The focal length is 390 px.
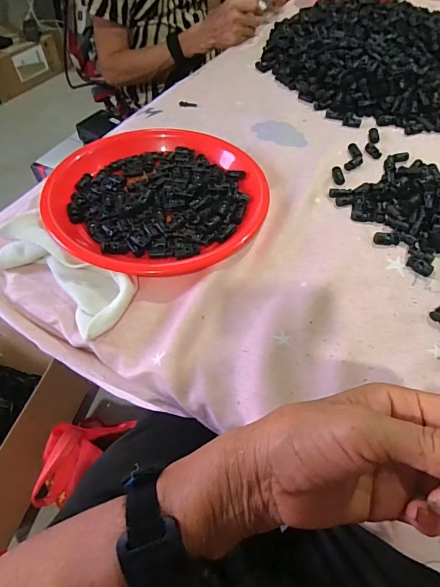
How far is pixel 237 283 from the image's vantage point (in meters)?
0.407

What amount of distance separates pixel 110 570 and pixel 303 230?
357 millimetres

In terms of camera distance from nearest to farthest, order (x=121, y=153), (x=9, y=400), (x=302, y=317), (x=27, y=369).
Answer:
(x=302, y=317)
(x=121, y=153)
(x=9, y=400)
(x=27, y=369)

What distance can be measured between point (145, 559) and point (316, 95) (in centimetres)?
63.2

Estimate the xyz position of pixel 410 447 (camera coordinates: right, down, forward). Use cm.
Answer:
(8.9, 7.2, 18.2)

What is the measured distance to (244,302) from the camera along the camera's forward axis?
0.393 metres

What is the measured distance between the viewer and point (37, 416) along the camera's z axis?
671 millimetres

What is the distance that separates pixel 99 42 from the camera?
796 mm

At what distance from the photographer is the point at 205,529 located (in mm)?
217

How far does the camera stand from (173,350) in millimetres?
356

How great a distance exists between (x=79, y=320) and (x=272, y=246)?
0.714ft

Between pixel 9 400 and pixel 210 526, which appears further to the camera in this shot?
pixel 9 400

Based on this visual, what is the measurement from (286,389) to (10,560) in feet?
0.721

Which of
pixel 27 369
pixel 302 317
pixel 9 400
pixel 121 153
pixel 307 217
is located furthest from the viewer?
pixel 27 369

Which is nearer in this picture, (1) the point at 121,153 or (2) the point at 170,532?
(2) the point at 170,532

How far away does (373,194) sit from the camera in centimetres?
46.8

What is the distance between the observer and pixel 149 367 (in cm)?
35.4

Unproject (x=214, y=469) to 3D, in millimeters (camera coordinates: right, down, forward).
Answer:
(-3, 97, 218)

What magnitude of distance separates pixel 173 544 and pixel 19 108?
1694 millimetres

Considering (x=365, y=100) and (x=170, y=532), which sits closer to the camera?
(x=170, y=532)

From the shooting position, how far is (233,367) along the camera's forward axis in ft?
1.158

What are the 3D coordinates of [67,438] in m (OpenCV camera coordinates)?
(-0.233, 0.221, 0.607)

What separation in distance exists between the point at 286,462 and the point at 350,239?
1.001 feet
